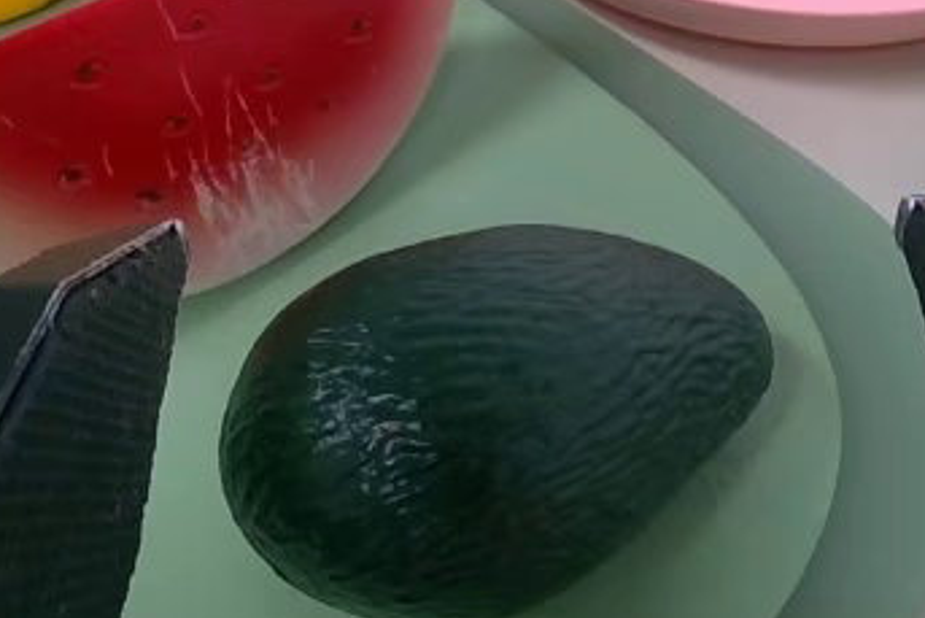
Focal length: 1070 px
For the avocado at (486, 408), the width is 72 mm.
